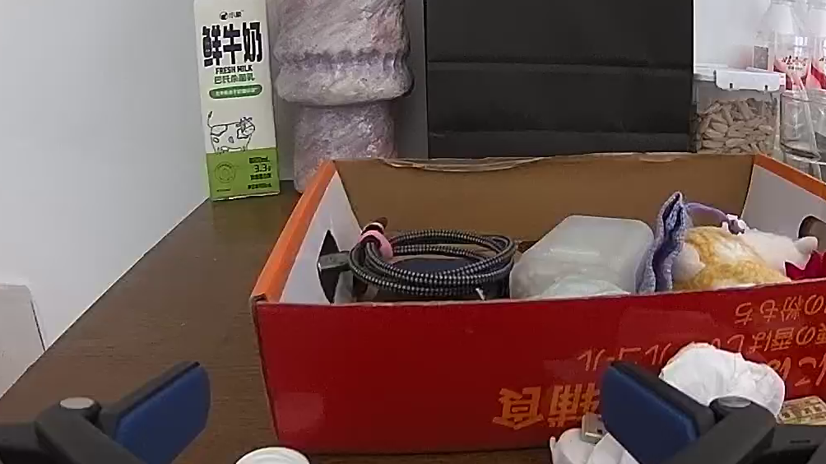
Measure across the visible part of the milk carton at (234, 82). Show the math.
True size ≈ 7.1 cm
Edges: (199, 85), (271, 79)
Size in the image = √((271 − 199)² + (85 − 79)²) = 72 px
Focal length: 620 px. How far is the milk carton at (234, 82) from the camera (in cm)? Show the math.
Distance from the camera = focal length × true size ÷ size in the image = 620 × 7.1 ÷ 72 = 61.1 cm
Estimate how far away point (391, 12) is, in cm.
54.4
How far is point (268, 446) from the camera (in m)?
0.242
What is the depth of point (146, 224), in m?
0.724
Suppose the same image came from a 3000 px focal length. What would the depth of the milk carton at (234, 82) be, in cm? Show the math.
Distance from the camera = focal length × true size ÷ size in the image = 3000 × 7.1 ÷ 72 = 295.8 cm
